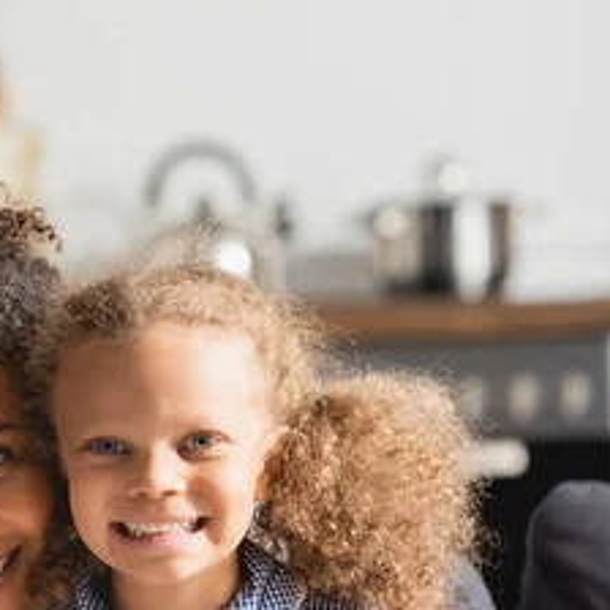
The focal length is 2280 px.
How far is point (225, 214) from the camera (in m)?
4.45
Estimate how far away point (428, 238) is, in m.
4.08
